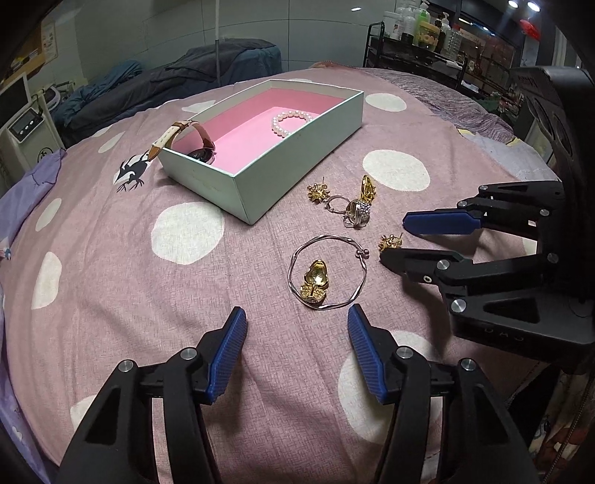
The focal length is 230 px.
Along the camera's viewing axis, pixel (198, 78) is 63.6 cm out.
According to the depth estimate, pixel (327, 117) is 18.0 cm from the camera.
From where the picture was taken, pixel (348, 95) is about 22.4 cm away.
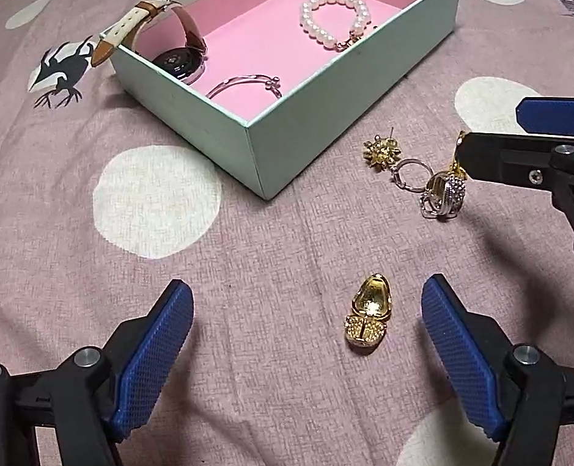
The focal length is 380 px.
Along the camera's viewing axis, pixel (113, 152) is 19.1 cm out.
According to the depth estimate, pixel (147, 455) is 11.5 cm from the camera.
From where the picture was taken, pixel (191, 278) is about 15.3 cm away.
